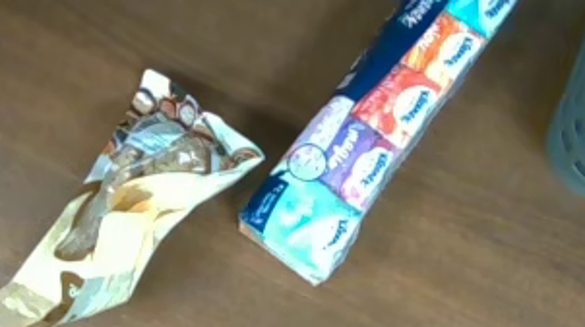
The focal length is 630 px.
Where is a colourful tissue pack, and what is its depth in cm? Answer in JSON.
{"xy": [308, 206], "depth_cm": 42.0}
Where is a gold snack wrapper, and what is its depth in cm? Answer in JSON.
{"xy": [175, 157], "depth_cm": 43.2}
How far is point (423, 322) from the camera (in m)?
0.467
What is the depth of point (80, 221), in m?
0.454
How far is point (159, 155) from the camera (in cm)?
43.3
